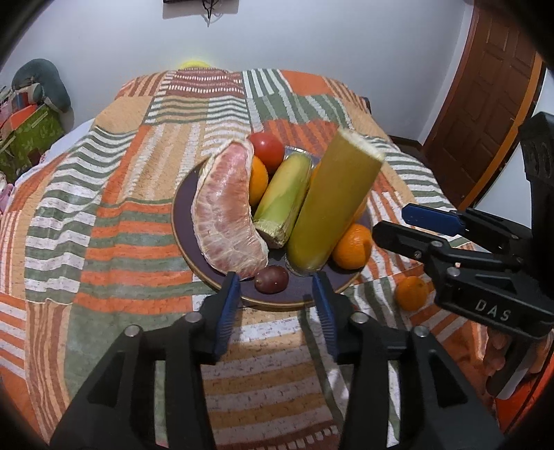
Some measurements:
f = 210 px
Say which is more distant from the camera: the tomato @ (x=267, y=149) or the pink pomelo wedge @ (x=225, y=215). the tomato
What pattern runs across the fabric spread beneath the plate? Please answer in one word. Stripes
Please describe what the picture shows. A dark plate holding assorted fruit and vegetable items rests on a patterned cloth, with a small orange item beside it and black gripper parts in the foreground.
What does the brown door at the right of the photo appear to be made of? Wood
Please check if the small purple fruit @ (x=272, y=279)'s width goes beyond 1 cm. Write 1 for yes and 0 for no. 1
